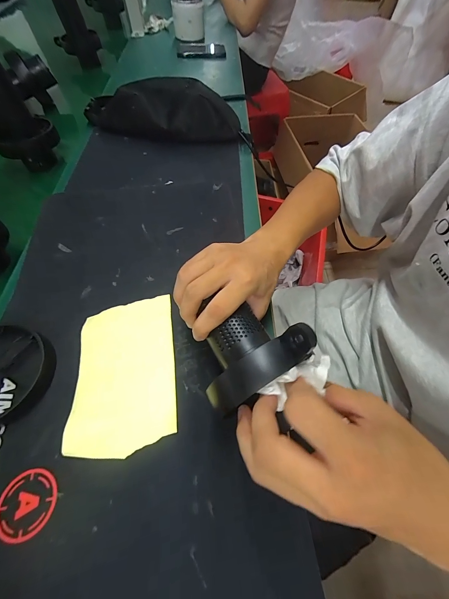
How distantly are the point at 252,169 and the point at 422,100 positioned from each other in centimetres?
28.9

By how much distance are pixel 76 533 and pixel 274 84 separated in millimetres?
1614

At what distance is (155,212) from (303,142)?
139.1cm

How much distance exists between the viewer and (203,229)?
1.240ft

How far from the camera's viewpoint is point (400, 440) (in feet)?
0.50

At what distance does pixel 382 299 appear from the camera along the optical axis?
357 mm

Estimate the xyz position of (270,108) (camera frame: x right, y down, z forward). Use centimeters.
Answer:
(22.7, -96.8, 117.4)

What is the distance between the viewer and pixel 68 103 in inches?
29.97

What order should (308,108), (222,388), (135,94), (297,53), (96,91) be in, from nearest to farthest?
1. (222,388)
2. (135,94)
3. (96,91)
4. (308,108)
5. (297,53)

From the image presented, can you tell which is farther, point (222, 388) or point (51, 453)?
point (51, 453)

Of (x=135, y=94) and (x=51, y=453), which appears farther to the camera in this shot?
(x=135, y=94)

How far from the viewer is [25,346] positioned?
0.924ft

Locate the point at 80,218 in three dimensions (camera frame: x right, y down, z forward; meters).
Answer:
(-0.222, -0.128, 0.382)

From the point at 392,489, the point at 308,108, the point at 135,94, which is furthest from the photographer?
the point at 308,108

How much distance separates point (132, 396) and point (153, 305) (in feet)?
0.34

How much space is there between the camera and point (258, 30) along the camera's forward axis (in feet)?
2.89

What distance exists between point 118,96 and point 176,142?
152 mm

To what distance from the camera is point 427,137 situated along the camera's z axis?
0.23m

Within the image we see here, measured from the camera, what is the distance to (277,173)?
1.48 metres

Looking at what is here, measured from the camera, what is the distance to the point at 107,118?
49.1 cm

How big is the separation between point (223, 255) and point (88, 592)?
28.5 centimetres

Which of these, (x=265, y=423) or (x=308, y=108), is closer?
(x=265, y=423)

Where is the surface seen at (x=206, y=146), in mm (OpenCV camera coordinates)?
(-39, -322, 496)
